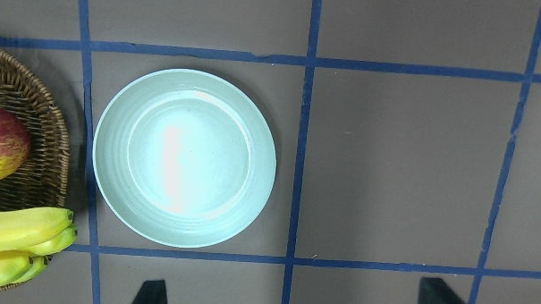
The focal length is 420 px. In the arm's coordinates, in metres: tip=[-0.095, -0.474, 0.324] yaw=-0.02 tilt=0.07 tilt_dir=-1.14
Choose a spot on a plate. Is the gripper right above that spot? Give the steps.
Plate: at (184, 156)
Where the gripper would land: (269, 146)
Error right in the image: about -0.096 m
Error up in the image: about -0.012 m
Image right, in the arm's axes = (cos(yaw), sin(yaw)) = (cos(-0.02), sin(-0.02)) = (1.000, -0.020)
Image up, in the arm's axes = (-sin(yaw), cos(yaw)) = (0.020, 1.000)
Move = error right * image right + error up * image up = -0.096 * (1.000, -0.020) + (-0.012) * (0.020, 1.000) = (-0.096, -0.010) m
Target = tip + move = (-0.095, -0.474) + (-0.096, -0.010) = (-0.191, -0.484) m
Distance to move = sqrt((-0.096)^2 + (-0.010)^2) = 0.097 m
Lined up (within 0.02 m)? 0.097 >= 0.02, so no
